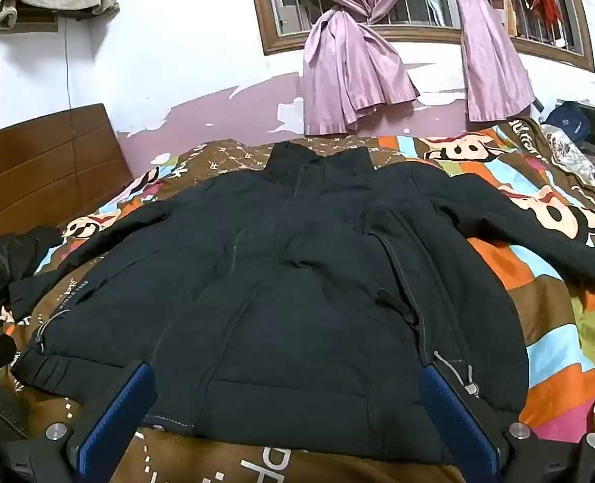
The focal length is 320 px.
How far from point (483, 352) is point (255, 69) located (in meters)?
1.400

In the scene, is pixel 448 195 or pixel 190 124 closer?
pixel 448 195

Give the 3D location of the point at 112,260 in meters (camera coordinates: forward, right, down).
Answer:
(0.339, -0.227, 0.019)

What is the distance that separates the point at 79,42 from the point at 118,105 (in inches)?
18.11

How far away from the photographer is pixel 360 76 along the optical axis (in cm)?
114.1

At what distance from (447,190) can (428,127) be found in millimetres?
1079

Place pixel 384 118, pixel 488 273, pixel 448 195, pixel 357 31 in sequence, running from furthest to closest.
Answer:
pixel 384 118
pixel 357 31
pixel 448 195
pixel 488 273

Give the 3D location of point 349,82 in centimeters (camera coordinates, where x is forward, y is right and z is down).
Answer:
(114.9, 20.9, -65.0)

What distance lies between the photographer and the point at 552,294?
24.5 cm

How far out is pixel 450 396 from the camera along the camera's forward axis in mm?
81

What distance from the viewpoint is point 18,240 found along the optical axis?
2.085 ft

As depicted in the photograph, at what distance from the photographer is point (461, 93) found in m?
1.180

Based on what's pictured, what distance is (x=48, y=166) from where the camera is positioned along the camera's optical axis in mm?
938

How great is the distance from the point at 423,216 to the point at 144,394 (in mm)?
304

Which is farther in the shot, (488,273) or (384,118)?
(384,118)

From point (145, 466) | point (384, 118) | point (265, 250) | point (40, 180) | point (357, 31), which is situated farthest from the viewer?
point (384, 118)

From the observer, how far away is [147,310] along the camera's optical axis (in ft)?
0.712

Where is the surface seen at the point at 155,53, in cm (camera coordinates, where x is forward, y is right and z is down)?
(122.7, -67.6, -94.2)

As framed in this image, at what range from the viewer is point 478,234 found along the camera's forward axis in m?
0.364

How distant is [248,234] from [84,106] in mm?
1399

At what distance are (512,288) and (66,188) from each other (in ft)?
4.707

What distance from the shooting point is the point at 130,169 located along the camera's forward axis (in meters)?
1.514
